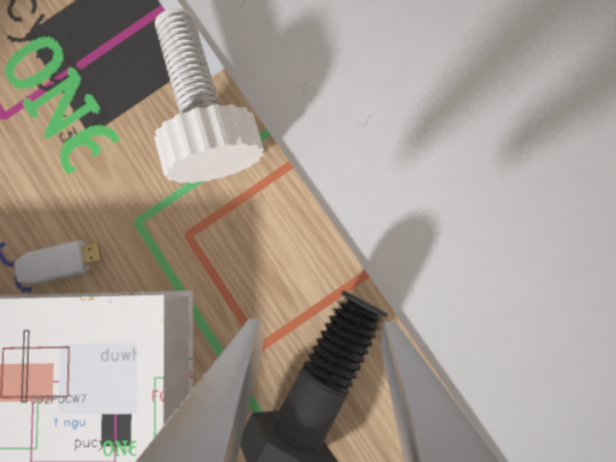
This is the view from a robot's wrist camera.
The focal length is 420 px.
Please say if the bolt at (199, 130) is on the left or right of the tool. Format: JSON
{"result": "left"}
From the fingertips, how far forward (along the gripper axis) is the plug (inches)? Format: JSON
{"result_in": 2.0}
depth from camera for the bolt at (316, 390)
[inches] Format: JSON
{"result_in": 5.7}
In the camera's picture, would you move the gripper up or down to point at the bolt at (316, 390)? Format: JSON
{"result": "down"}
fingertips—the surface at (43, 190) distance (inches)? Format: JSON
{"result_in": 5.6}
left or right of the gripper, the plug? Format: JSON
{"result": "left"}
From the hand camera, give the surface at (328, 367)'s vertical offset from the gripper centerline. [inches] Format: JSON Use signs: + is up.
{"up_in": -1.0}
